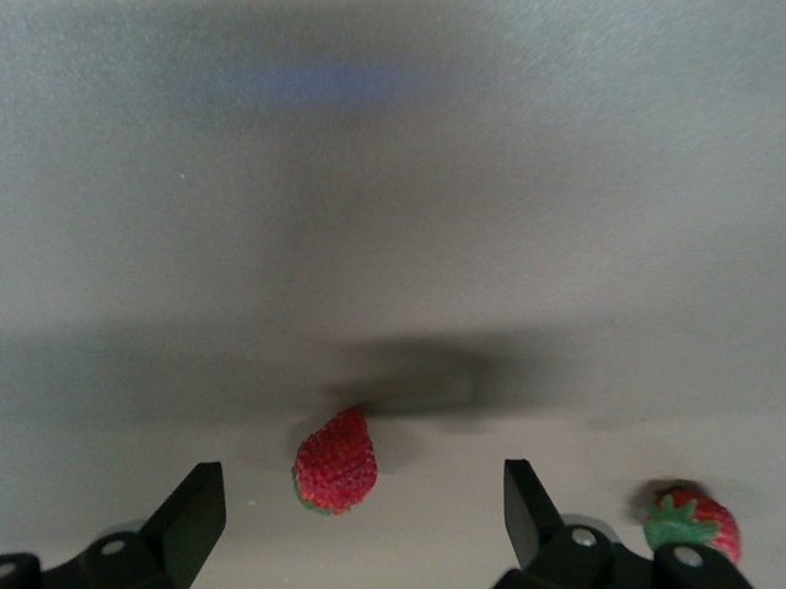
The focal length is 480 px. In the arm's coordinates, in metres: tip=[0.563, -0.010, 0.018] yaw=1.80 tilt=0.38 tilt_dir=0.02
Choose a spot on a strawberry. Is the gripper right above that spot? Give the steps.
Strawberry: at (334, 471)
Going straight down, the gripper lands at: (368, 444)
Error right in the image ≈ -0.011 m
Error up in the image ≈ -0.007 m
Image right, in the arm's axes = (cos(yaw), sin(yaw)) = (cos(1.80), sin(1.80)) = (-0.227, 0.974)
Image up, in the arm's axes = (-sin(yaw), cos(yaw)) = (-0.974, -0.227)
Move = error right × image right + error up × image up = -0.011 × (-0.227, 0.974) + (-0.007) × (-0.974, -0.227) = (0.009, -0.009) m
Target = tip + move = (0.563, -0.010) + (0.009, -0.009) = (0.572, -0.019) m
Distance to move = √(0.009² + (-0.009)²) = 0.013 m
Lined up (within 0.02 m)? 0.013 < 0.02, so yes
